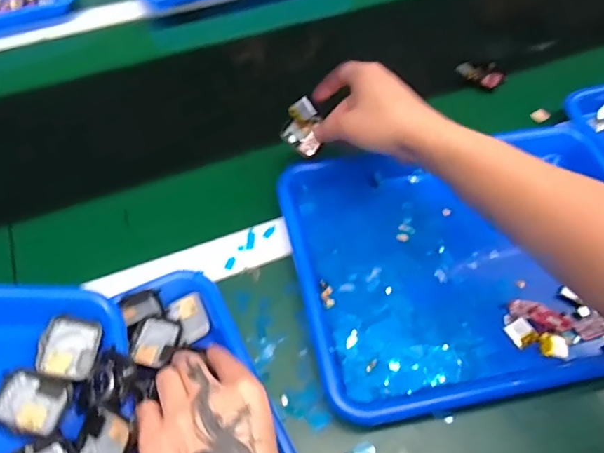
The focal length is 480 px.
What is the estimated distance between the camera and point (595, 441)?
14.50 inches

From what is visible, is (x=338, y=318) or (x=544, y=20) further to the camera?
(x=544, y=20)

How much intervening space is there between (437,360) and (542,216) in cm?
14.1

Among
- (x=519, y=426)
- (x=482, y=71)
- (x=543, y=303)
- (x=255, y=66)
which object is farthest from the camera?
(x=255, y=66)

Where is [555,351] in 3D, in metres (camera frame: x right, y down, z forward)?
(0.208, 0.103, 0.404)

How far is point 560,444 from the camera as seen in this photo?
368mm

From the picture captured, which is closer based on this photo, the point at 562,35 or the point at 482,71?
the point at 482,71

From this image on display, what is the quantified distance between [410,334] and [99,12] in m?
0.578

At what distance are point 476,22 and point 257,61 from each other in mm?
757

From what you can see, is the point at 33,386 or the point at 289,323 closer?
the point at 33,386

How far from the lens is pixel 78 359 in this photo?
33.7 centimetres

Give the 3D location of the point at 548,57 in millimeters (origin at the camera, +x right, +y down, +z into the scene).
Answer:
(665, -457, 1326)

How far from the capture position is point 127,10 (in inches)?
25.44

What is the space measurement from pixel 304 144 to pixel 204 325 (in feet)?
0.649

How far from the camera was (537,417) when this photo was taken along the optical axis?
1.242 feet

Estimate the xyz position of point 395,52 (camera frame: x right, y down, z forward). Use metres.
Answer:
(0.164, -0.307, 0.861)

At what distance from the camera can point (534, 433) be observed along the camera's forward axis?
0.371 metres

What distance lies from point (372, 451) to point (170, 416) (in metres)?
0.159

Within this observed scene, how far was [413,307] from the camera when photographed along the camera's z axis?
1.392 feet

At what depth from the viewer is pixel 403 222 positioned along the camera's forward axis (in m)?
0.469

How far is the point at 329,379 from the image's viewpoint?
370 millimetres

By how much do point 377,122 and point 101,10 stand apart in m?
0.469

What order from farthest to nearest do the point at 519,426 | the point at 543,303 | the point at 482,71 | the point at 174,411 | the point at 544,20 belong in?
the point at 544,20, the point at 482,71, the point at 543,303, the point at 519,426, the point at 174,411
